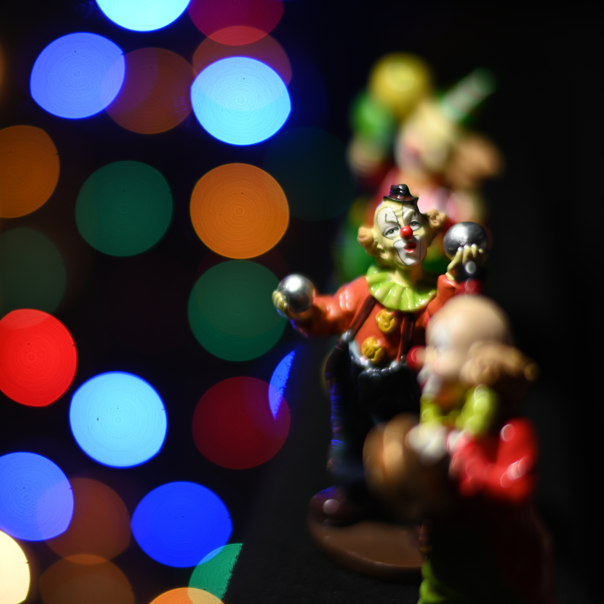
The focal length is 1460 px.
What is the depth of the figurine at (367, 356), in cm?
51.2
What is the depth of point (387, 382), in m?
0.48
